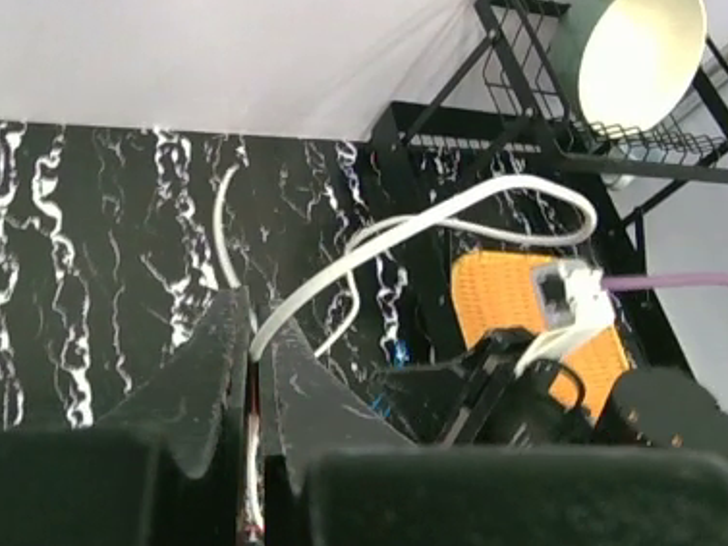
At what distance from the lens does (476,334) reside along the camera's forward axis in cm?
77.4

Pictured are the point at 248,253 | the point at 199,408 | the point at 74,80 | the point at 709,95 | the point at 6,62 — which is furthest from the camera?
the point at 709,95

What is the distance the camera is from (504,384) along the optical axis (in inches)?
19.27

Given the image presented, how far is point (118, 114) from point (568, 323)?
0.501 metres

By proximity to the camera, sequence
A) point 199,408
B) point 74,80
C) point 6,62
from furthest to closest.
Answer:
point 74,80, point 6,62, point 199,408

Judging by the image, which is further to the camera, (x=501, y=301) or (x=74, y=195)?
(x=501, y=301)

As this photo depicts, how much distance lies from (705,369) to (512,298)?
0.335 meters

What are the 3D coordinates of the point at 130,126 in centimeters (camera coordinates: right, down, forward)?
(-24.9, -15.6, 77.0)

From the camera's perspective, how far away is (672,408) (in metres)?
0.417

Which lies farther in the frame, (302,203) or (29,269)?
(302,203)

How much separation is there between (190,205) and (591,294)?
42.4 centimetres

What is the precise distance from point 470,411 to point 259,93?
1.421 feet

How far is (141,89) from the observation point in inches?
28.55

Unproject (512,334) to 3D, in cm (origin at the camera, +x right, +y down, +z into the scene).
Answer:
(9.6, 3.9, 51.5)

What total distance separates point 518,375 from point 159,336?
0.332 meters

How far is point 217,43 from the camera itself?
69.4 cm

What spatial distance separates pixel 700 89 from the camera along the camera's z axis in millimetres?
827

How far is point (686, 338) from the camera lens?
101.0 cm

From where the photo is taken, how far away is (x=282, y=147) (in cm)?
84.9

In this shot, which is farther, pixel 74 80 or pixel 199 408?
pixel 74 80

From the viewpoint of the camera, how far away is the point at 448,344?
0.752m

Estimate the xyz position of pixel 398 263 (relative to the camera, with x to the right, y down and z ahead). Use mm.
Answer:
(36, -12, 841)

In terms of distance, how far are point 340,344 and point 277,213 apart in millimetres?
699
